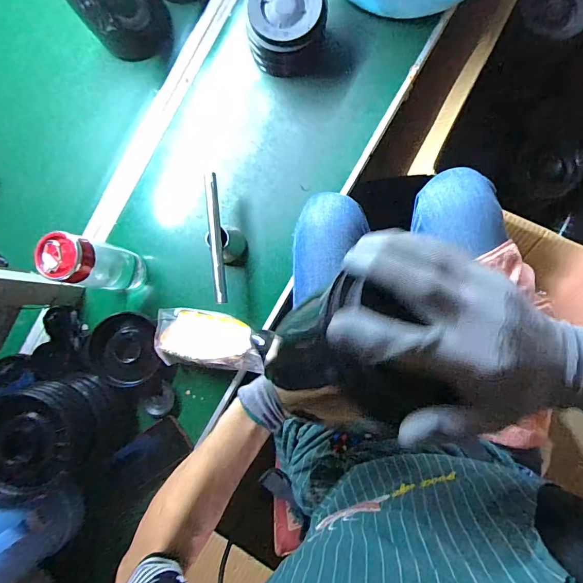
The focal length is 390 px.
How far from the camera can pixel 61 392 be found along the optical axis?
577 mm

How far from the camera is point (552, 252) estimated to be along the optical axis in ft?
1.96

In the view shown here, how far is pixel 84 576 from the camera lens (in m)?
0.61

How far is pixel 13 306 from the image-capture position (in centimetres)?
62.2

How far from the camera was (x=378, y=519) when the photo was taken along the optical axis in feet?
1.05

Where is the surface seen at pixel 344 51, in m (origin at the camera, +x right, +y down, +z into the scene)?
(0.088, -0.398, 0.657)

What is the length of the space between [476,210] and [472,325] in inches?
11.45

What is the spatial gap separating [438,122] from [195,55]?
0.44 metres

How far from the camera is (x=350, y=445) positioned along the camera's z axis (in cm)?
48.4

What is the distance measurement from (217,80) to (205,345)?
49.7 centimetres

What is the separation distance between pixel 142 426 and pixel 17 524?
0.20 m

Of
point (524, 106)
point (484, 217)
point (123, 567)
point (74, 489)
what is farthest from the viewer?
point (524, 106)

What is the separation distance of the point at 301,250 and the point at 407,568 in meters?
0.38

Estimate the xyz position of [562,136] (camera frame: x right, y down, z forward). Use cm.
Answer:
(52.0, -29.7, 74.4)

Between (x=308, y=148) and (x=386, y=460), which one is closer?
(x=386, y=460)

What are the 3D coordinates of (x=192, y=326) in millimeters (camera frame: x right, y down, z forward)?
(-155, 55, 609)

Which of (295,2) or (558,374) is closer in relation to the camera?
(558,374)

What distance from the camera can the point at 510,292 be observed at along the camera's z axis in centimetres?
23.3

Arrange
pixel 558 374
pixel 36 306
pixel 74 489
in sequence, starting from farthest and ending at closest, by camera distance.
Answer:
pixel 36 306, pixel 74 489, pixel 558 374

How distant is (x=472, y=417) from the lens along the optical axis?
22.2 centimetres

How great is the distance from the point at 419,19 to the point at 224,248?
1.590ft

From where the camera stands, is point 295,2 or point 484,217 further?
point 295,2

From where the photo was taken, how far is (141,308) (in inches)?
27.14
